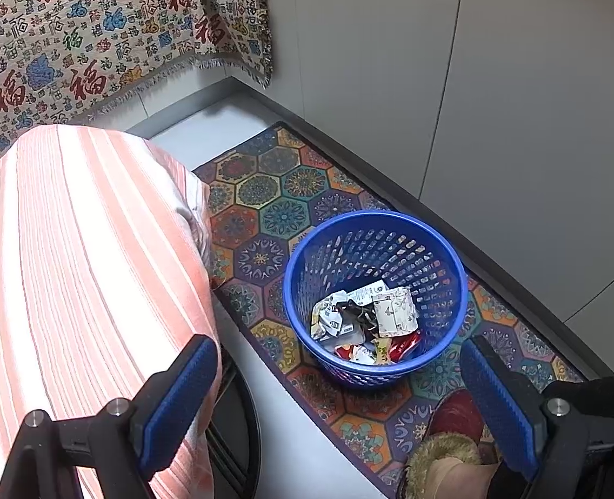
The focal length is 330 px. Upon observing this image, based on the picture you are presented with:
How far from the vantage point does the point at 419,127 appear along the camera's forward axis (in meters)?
0.571

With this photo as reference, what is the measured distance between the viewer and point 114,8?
0.674 metres

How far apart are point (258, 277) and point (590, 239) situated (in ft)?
2.143

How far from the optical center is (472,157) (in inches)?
19.98

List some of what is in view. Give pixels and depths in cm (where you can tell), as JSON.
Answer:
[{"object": "cream patterned cloth", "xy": [72, 31]}, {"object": "multicoloured hexagon-pattern rug", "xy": [278, 205], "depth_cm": 86.3}]

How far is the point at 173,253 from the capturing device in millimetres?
226

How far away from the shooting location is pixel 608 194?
0.316m

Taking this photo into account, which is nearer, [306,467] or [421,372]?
[306,467]

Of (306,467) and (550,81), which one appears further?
(306,467)

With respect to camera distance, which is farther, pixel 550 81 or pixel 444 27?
pixel 444 27

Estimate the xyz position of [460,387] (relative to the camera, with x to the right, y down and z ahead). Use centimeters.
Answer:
(28.5, 26.4, 55.1)

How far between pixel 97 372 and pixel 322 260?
0.403 m

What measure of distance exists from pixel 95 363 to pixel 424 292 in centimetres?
49.2

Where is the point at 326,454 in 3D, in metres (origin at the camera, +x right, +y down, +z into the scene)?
(0.027, 0.359, 0.511)

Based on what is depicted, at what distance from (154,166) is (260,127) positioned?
870mm

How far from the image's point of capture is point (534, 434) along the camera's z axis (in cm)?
5.6

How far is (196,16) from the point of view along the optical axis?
821 mm

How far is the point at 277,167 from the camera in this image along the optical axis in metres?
0.954
